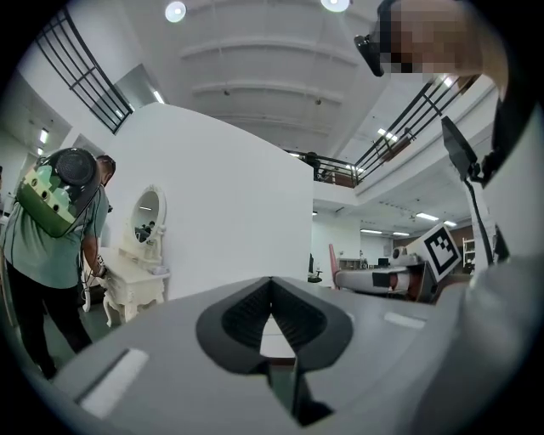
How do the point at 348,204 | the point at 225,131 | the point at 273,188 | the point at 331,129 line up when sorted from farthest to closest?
the point at 331,129
the point at 348,204
the point at 225,131
the point at 273,188

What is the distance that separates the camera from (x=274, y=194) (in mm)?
1200

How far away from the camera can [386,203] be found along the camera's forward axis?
9.382 feet

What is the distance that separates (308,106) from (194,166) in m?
4.65

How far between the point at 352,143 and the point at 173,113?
20.614 feet

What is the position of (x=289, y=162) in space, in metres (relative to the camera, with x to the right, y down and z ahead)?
(0.193, -0.583, 1.298)

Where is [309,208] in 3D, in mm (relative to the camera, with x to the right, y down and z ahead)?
(364, -84, 1184)

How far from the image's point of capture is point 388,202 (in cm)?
281.1

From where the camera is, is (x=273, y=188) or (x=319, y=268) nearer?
(x=273, y=188)

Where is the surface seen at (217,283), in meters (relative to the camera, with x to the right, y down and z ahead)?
(-0.460, 0.563, 0.978)

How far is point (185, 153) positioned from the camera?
1280 mm

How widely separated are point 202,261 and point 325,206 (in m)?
3.29

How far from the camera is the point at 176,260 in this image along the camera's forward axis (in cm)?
99.8

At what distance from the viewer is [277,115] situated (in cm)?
416.7

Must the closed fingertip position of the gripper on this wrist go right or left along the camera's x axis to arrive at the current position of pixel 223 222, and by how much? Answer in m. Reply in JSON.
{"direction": "left", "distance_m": 0.431}

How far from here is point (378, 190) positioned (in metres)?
2.17

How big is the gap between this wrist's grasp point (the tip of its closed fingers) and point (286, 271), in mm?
1016

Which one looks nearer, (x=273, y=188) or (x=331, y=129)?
(x=273, y=188)

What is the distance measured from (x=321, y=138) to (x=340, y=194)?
3.45 m

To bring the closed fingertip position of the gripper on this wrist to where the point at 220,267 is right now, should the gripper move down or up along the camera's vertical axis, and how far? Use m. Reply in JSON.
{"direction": "down", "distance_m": 0.373}

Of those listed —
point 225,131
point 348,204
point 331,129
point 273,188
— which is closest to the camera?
point 273,188

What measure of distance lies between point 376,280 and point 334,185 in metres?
3.19

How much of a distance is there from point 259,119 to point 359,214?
518.0 centimetres

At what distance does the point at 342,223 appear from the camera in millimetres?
3984

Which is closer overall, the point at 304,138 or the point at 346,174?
the point at 346,174

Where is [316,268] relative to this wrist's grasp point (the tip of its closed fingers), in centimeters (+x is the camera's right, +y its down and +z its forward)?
(134.6, 146.5, 346.9)

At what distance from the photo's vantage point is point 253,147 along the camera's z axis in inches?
52.25
